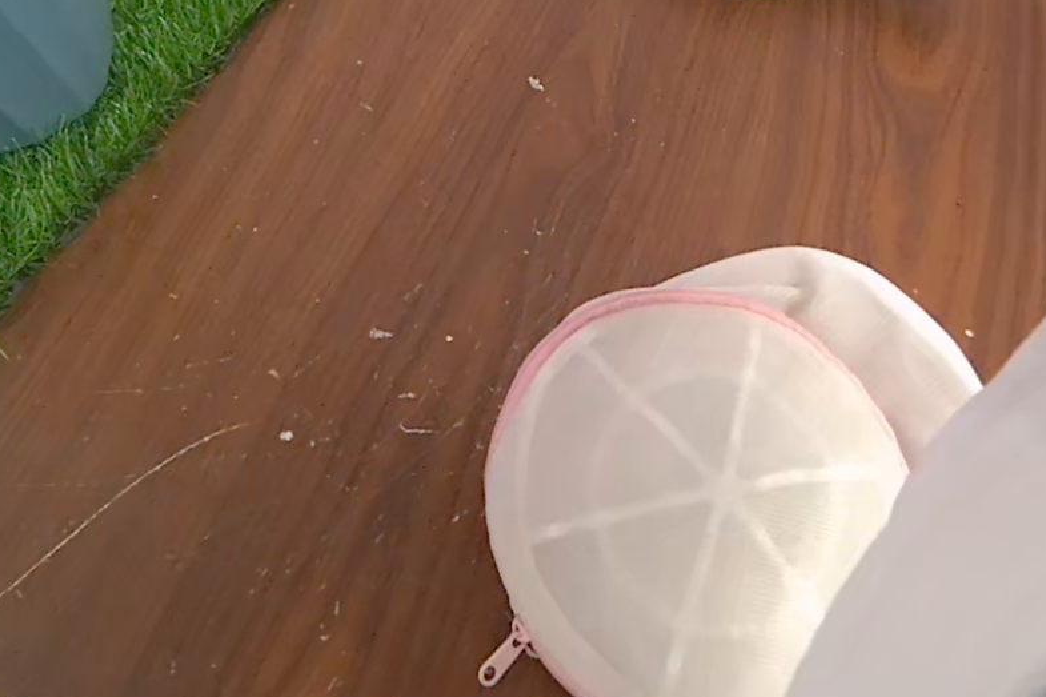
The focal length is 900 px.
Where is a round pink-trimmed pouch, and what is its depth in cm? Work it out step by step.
Position in the image: (686, 504)
Endpoints: (565, 685), (824, 251)
Apparent size = sqrt((824 - 565)**2 + (685 - 251)**2) = 505 px
Physical size ~ 18.1 cm
Distance from the camera = focal length * physical size / apparent size = 900 * 18.1 / 505 = 32.3 cm
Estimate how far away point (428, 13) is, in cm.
48.9
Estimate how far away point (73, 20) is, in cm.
37.4
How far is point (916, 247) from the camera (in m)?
0.45
